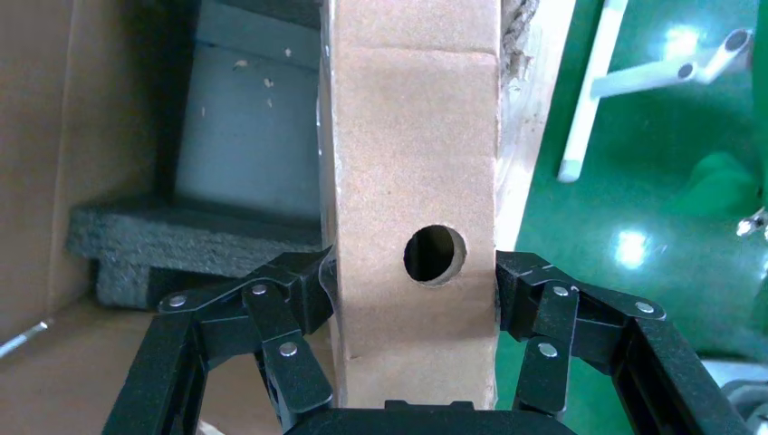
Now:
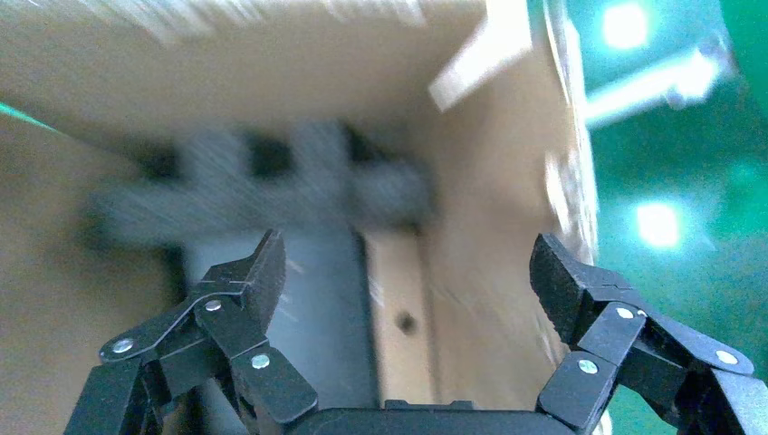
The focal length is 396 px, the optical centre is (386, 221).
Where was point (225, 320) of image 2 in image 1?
on the gripper
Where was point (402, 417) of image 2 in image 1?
on the gripper
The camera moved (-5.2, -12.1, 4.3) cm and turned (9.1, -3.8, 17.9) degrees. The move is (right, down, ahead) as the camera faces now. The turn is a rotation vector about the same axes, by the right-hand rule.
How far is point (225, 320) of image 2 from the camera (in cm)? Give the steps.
Match in image 1: it moves with the camera, so can't triangulate
Estimated depth ≈ 9.6 cm
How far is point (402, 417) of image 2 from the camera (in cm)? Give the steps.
Match in image 1: it moves with the camera, so can't triangulate
Estimated depth ≈ 7.1 cm
